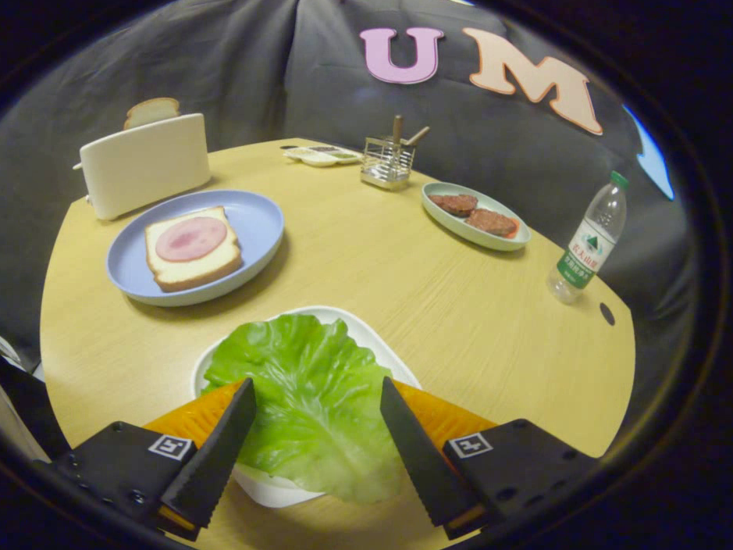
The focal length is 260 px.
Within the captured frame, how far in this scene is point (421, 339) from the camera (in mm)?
217

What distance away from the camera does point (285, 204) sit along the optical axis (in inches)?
14.22

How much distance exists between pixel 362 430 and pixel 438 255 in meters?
0.26

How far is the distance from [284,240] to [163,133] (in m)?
0.29

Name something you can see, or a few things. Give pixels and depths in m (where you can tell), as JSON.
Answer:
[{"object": "water bottle", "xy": [588, 241]}, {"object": "green lettuce leaf", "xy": [307, 398], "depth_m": 0.126}, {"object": "small white dish", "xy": [323, 155], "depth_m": 0.544}, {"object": "blue plate", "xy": [265, 222], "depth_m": 0.284}, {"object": "wire cutlery rack", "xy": [387, 162]}, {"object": "white toaster", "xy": [144, 166], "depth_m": 0.244}]

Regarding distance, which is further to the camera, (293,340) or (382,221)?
(382,221)

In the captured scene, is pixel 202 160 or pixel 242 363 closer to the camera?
pixel 242 363

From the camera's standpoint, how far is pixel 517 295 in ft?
0.97

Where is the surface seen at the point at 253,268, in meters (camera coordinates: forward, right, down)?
(0.207, -0.098, -0.007)

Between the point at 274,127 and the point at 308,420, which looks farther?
the point at 274,127

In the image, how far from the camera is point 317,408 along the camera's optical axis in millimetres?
122

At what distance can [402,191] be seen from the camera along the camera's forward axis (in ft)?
1.57

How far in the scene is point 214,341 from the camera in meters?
0.17

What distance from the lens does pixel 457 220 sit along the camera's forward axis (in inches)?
13.48

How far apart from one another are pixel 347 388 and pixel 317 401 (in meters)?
0.02

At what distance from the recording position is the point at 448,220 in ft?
1.16

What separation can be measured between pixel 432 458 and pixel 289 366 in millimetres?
103

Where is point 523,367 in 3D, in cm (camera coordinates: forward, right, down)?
(20.9, 16.5, 10.2)
